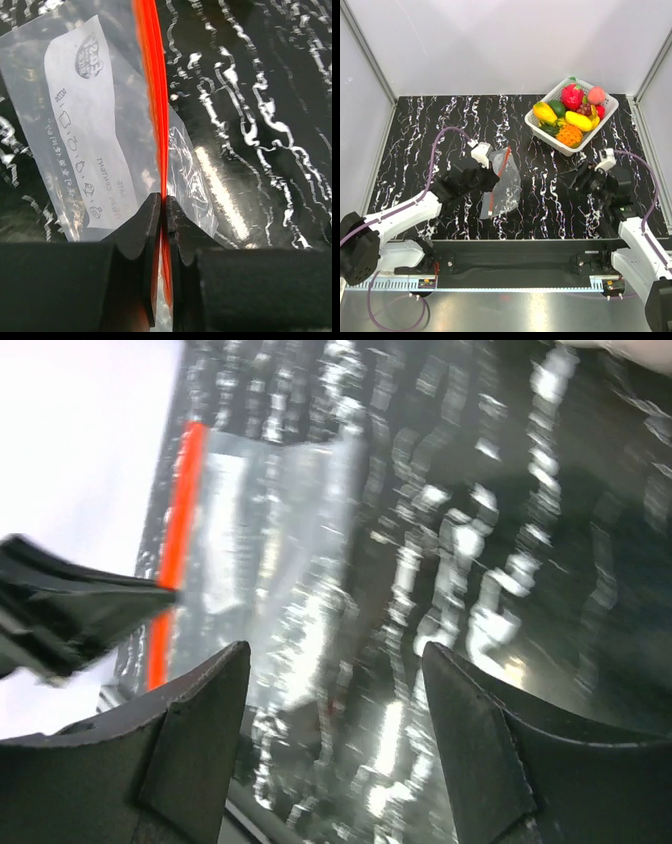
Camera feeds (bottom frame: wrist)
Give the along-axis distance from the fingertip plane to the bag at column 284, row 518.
258 millimeters.
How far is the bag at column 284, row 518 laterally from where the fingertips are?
55 millimeters to the left.
